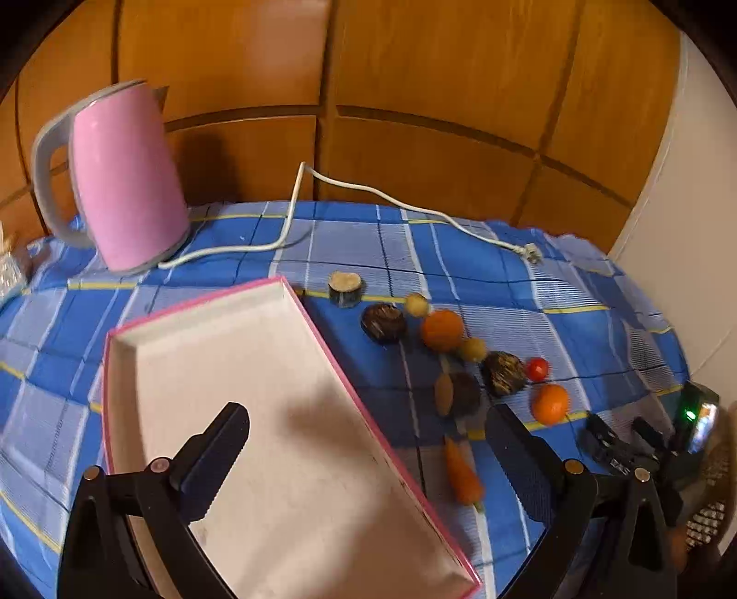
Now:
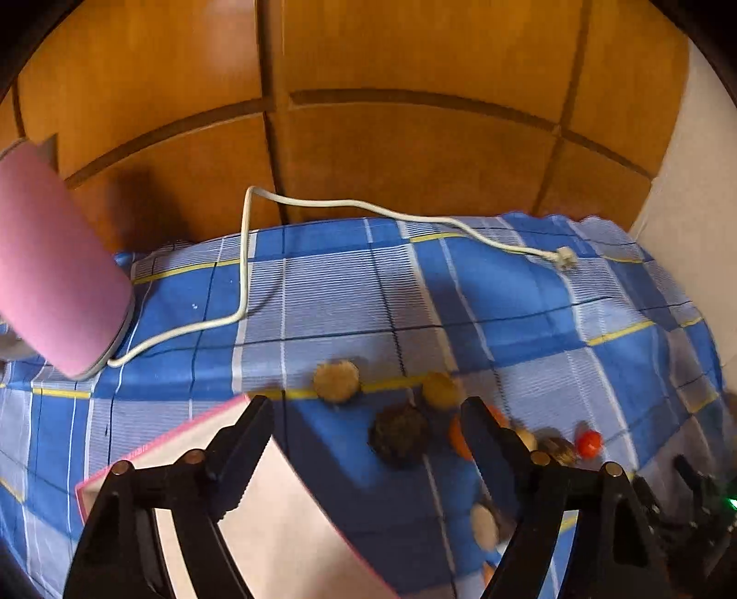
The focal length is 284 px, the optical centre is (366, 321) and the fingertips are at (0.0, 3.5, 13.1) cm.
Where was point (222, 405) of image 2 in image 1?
[263, 281]
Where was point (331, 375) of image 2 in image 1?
[342, 277]
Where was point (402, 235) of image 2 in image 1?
[403, 218]
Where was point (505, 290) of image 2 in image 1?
[476, 263]
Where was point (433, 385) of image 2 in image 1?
[411, 297]
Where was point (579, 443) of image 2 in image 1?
[530, 367]
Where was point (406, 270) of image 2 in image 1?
[401, 238]
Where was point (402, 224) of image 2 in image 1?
[404, 211]
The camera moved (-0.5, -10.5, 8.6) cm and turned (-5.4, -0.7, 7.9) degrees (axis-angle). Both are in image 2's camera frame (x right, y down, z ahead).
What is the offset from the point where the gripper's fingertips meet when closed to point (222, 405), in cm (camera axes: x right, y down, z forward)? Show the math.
In image 1: (263, 281)
Lens distortion: too large to triangulate
Depth by eye ≈ 16.7 cm
Right of the camera ≈ -9.7 cm
Down from the camera ≈ 5.6 cm
From the fingertips = (right, down, depth) − fingertips = (-9.7, 5.6, 16.7) − (0.0, 3.5, 13.1) = (-9.7, 2.1, 3.6) cm
Would the fingertips close on that exact spot? no
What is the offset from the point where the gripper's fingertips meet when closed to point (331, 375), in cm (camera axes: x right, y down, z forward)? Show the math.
In image 1: (342, 277)
Lens distortion: small
Corrected for the turn = (342, 277) rotated by (5.4, 0.7, -7.9) degrees = (337, 253)
Disparity in y = 253 − 375 = -122 px
Pixels from centre = 253 − 321 = -68 px
Depth = (focal length × move down − pixels from centre × move ahead) ÷ disparity = (284 × (-10.5) − (-68) × 8.6) ÷ (-122) = (-2982 − (-584.8)) ÷ (-122) = -2397.2 ÷ (-122) = 19.6 cm
Right of the camera = (x − centre x) × depth ÷ focal length = (331 − 366) × 19.6 ÷ 284 = -2.4 cm
Down from the camera = (y − centre y) × depth ÷ focal length = (375 − 321) × 19.6 ÷ 284 = 3.7 cm
From the fingertips = (right, down, depth) − fingertips = (-2.4, 3.7, 19.6) − (0.0, 3.5, 13.1) = (-2.4, 0.2, 6.5) cm
Would the fingertips close on that exact spot? no
